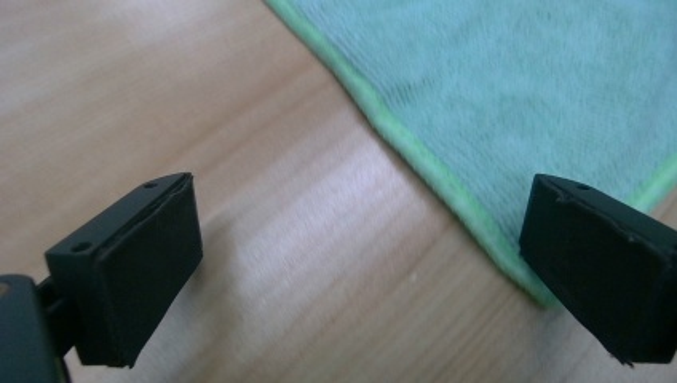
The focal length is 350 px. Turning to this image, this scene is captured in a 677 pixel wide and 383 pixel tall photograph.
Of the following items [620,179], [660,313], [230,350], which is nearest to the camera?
[660,313]

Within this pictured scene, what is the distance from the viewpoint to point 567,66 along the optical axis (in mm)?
132

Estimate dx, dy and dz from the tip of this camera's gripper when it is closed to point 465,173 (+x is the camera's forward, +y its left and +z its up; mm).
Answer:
(2, -32, 8)

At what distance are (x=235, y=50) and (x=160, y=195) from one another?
0.081 metres

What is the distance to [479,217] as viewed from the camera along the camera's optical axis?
0.348 feet

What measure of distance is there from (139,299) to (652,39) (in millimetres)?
198

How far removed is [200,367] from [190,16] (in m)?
0.129

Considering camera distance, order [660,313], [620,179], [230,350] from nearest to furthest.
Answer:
[660,313] < [230,350] < [620,179]

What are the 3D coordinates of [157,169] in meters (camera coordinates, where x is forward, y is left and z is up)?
(0.112, 0.059, 0.007)

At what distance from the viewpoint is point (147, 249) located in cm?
6.7

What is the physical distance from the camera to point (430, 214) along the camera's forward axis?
108 mm

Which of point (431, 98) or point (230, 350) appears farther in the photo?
point (431, 98)

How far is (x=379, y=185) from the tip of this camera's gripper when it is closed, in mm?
5

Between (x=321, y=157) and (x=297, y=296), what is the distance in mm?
45

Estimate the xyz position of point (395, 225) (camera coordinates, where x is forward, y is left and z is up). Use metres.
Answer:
(0.106, -0.017, -0.010)

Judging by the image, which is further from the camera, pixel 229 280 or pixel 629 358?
pixel 229 280

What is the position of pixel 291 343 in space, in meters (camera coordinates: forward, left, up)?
(0.092, 0.013, -0.041)

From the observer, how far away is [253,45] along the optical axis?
5.28 inches

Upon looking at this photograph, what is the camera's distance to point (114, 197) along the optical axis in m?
0.108

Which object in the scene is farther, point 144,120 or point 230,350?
point 144,120

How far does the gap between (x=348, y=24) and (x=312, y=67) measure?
0.027 metres

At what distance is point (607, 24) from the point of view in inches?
5.59

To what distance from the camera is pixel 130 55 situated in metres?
0.131

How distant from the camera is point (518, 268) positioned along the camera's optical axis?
9.9 cm

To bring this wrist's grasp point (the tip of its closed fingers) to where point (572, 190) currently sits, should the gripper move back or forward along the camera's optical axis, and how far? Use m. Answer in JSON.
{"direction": "back", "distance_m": 0.039}

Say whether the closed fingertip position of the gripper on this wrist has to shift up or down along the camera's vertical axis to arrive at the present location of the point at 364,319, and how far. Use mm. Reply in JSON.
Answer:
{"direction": "down", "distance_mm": 33}

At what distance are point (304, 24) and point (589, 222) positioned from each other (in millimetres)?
120
